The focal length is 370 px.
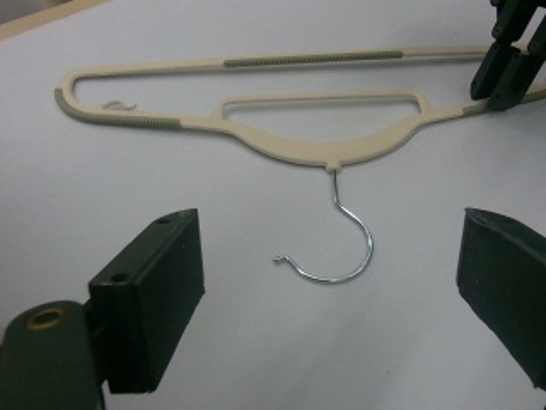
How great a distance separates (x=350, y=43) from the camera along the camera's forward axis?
33.1 centimetres

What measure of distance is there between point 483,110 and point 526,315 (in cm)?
23.7

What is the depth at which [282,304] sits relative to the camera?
7.00 inches

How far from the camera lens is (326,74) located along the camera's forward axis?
0.988 feet

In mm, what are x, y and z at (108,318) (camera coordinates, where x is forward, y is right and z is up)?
(69, -29, -20)

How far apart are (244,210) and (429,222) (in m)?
0.105

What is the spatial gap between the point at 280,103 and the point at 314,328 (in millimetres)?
173

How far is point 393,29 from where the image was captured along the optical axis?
1.133ft

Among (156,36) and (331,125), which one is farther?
(156,36)

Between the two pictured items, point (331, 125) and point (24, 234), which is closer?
point (24, 234)

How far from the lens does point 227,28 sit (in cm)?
35.6

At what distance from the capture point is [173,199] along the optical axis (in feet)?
0.734

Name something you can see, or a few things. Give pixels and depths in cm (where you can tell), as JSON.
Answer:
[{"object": "hook", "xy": [371, 245], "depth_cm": 19.6}, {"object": "hanger", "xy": [316, 146]}]

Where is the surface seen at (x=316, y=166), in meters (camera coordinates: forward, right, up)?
(0.235, 0.028, 0.025)

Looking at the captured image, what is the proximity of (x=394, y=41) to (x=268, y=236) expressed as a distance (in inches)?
9.44

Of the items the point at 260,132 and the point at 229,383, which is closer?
the point at 229,383

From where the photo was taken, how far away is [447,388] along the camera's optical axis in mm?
150

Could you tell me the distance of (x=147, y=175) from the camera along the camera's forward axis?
238mm
